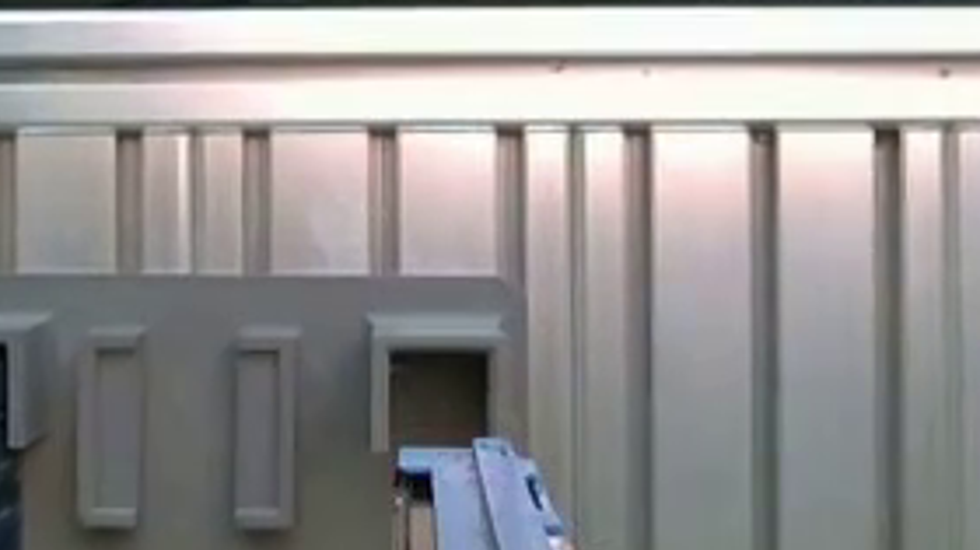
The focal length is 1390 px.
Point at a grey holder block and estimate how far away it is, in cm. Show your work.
Pixel: (264, 366)
Edges: (266, 327), (266, 530)
Size in pixels = 530 − 327 = 203 px
True size ≈ 6.1 cm
Depth = focal length × true size ÷ size in pixels = 1390 × 6.1 ÷ 203 = 41.8 cm
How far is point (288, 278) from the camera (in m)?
0.425
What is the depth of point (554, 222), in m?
0.434
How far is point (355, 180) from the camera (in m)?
0.433
